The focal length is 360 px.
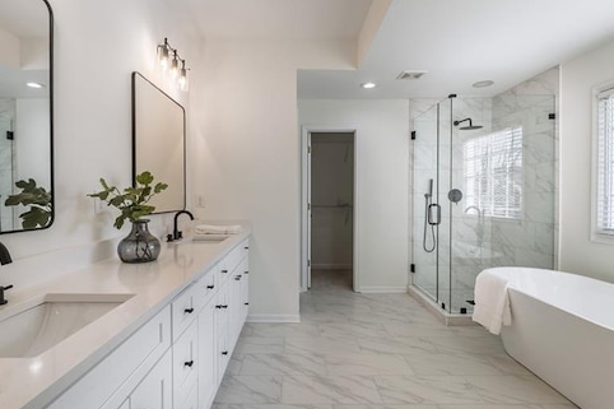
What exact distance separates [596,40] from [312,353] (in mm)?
3287

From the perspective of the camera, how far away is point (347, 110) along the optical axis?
15.0 feet

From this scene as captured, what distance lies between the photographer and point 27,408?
58cm

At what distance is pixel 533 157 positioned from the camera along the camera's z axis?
3760 mm

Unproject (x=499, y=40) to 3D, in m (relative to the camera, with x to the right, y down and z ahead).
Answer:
(1.44, -1.25, 2.77)

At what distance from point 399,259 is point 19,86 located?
4.32 metres

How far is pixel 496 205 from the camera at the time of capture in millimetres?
3974

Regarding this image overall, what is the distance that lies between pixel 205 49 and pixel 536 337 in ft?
11.8

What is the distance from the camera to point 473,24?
98.1 inches

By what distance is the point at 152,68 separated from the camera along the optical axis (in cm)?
238

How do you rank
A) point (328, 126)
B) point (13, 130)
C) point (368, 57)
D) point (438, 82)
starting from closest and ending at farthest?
point (13, 130) < point (368, 57) < point (438, 82) < point (328, 126)

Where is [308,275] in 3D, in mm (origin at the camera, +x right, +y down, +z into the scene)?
(7, 917, 4826)

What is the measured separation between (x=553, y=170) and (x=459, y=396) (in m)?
2.44

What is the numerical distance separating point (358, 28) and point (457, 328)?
115 inches

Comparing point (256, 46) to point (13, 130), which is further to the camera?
point (256, 46)

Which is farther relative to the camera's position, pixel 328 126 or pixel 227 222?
pixel 328 126

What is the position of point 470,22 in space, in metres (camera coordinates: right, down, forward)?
(1.10, -1.23, 2.45)

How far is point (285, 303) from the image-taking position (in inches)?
143

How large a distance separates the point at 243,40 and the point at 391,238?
2.94 m

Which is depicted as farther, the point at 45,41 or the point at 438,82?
the point at 438,82

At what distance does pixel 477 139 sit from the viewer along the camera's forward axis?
4084mm

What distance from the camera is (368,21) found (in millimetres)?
2908

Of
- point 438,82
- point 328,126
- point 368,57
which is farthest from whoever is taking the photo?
point 328,126
